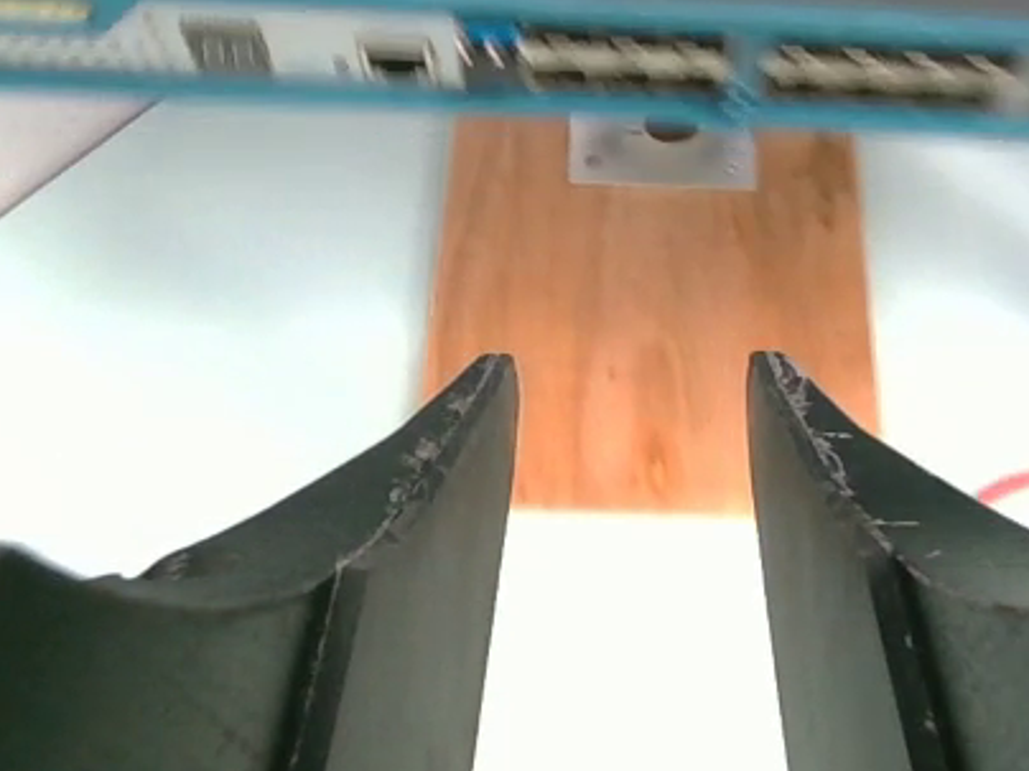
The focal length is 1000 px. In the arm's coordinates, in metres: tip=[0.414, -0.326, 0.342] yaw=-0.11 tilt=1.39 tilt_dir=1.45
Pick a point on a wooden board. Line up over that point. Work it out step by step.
Wooden board: at (627, 298)
Going straight down, the gripper lands at: (599, 664)
Error right in the image ~ 0.011 m
Error up in the image ~ 0.172 m
Image right, in the arm's axes = (cos(yaw), sin(yaw)) = (cos(-0.11), sin(-0.11)) = (0.994, -0.110)
Image up, in the arm's axes = (-sin(yaw), cos(yaw)) = (0.110, 0.994)
Move = error right * image right + error up * image up = 0.011 * (0.994, -0.110) + 0.172 * (0.110, 0.994) = (0.030, 0.170) m
New position = tip + move = (0.414, -0.326) + (0.030, 0.170) = (0.444, -0.156) m
Length of the move = sqrt(0.030**2 + 0.170**2) = 0.173 m
Lined up before the move (within 0.02 m)? 0.173 >= 0.02, so no
